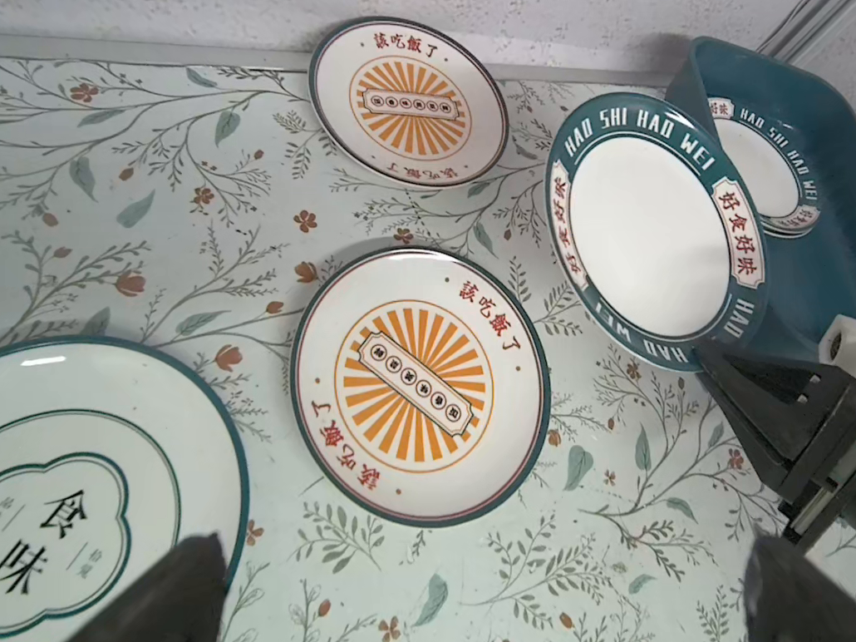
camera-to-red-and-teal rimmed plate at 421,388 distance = 0.381 m
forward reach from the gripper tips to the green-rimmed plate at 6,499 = 0.135 m
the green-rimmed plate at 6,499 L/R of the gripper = left
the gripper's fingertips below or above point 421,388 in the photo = below
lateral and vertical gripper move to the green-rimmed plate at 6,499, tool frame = left: 0.232 m / down: 0.140 m
